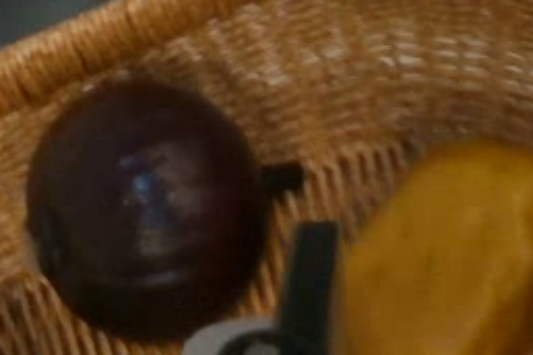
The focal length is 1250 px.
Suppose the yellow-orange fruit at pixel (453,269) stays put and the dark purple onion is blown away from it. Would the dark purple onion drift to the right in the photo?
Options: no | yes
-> no
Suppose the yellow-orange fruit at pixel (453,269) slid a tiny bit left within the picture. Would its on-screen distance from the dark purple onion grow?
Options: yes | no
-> no
